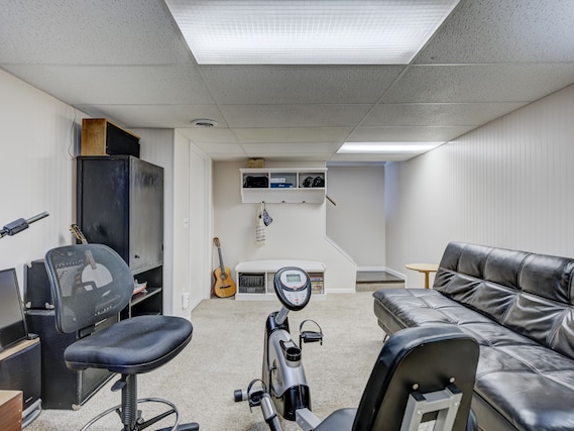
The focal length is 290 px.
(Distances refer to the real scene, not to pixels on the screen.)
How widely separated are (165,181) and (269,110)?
4.57ft

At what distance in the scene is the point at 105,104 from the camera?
2405mm

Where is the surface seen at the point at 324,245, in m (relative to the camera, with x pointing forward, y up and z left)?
(4.77, -0.50, -0.63)

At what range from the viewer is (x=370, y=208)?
19.5 ft

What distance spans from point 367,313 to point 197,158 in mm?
3095

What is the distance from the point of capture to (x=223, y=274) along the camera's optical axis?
4.59 metres

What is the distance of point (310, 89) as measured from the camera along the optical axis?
2.08m

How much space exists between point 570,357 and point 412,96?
194 centimetres

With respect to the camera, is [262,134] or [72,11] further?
[262,134]

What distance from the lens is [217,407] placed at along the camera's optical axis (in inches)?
73.5

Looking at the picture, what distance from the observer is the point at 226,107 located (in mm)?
2432

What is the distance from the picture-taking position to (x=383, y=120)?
108 inches

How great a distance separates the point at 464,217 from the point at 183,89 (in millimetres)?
3135

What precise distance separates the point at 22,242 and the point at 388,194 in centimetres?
521

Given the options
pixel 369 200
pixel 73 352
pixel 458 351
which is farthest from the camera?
pixel 369 200

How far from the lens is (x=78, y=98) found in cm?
228

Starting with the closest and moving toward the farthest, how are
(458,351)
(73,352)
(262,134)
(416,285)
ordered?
(458,351) → (73,352) → (262,134) → (416,285)

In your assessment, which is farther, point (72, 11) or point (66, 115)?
point (66, 115)

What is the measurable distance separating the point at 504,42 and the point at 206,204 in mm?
4031

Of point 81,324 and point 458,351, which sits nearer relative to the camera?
point 458,351

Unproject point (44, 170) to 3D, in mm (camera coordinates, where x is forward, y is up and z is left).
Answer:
(2175, 337, 1790)

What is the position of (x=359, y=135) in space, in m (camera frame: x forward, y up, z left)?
(3.28, 0.92, -0.84)

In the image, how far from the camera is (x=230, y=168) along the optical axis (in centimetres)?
488
